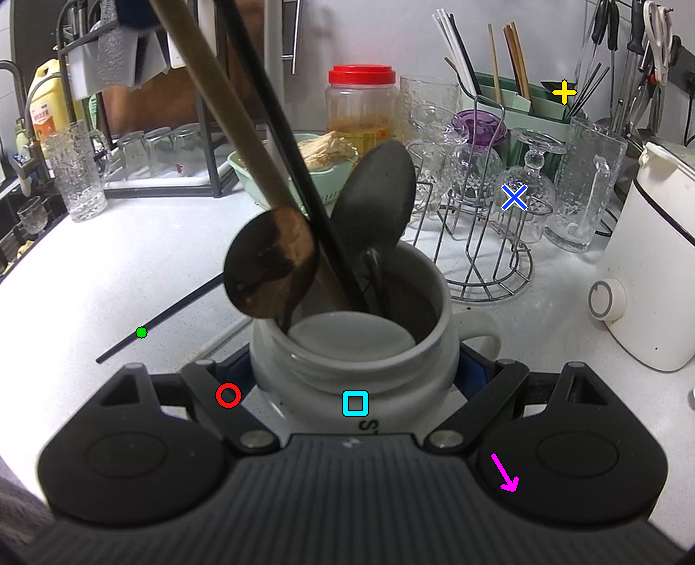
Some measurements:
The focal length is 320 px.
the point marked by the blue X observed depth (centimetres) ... 28.6
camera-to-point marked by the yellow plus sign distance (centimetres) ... 34.0
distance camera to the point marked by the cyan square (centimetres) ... 8.4
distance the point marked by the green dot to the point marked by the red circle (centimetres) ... 23.3
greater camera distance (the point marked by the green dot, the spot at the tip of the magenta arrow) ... point marked by the green dot
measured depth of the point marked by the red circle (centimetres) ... 6.8
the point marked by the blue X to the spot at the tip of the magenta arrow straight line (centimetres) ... 30.1
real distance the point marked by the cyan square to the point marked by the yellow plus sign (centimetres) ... 49.7
